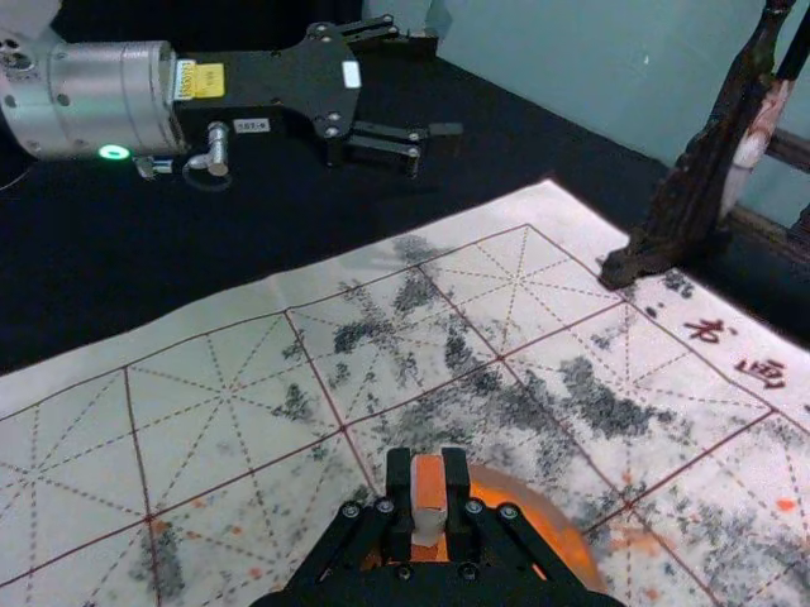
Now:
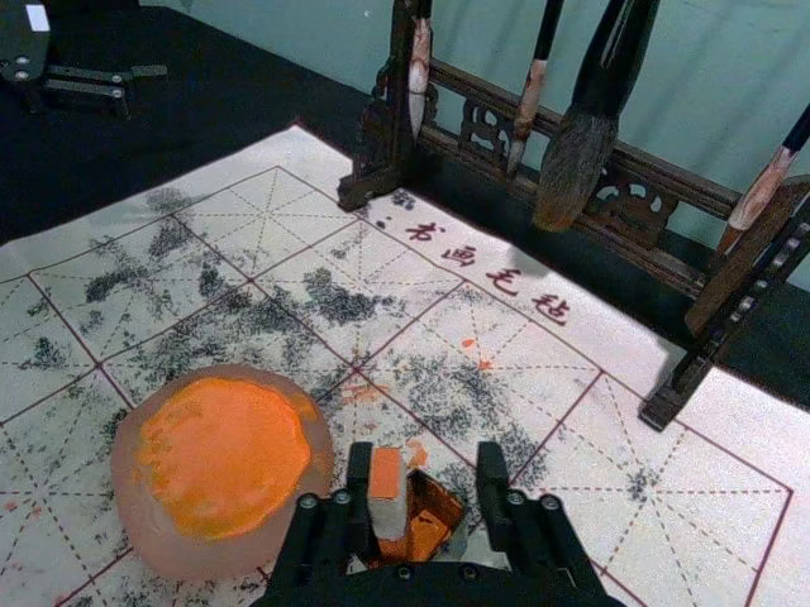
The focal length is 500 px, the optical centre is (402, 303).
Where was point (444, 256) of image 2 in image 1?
[739, 368]
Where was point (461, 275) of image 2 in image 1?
[767, 400]
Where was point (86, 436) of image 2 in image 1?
[327, 510]
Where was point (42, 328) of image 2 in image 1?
[294, 373]
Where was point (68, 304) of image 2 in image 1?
[319, 351]
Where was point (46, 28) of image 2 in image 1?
[357, 85]
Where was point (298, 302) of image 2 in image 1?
[554, 397]
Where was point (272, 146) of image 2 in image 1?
[522, 200]
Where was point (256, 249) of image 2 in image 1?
[506, 321]
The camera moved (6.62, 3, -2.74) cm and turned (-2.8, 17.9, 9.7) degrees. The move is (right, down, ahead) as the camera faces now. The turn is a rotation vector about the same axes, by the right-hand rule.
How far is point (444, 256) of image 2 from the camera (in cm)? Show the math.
Match in image 1: (739, 368)
Lens distortion: small
Without the rotation = (739, 368) rotated by (2.8, -17.9, -9.7) degrees = (549, 299)
Parallax in x = 549 − 444 = 105 px
Pixels from centre = 549 − 402 = 147 px
Depth = (focal length × move right − pixels from centre × move ahead) / parallax = (500 × 6.62 − 147 × (-2.74)) / 105 = (3310 − (-402.78)) / 105 = 3712.78 / 105 = 35.4 cm
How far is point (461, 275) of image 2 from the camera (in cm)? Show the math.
Match in image 1: (767, 400)
Lens distortion: small
Without the rotation = (767, 400) rotated by (2.8, -17.9, -9.7) degrees = (573, 321)
Parallax in x = 573 − 461 = 112 px
Pixels from centre = 573 − 402 = 171 px
Depth = (focal length × move right − pixels from centre × move ahead) / parallax = (500 × 6.62 − 171 × (-2.74)) / 112 = (3310 − (-468.54)) / 112 = 3778.54 / 112 = 33.7 cm
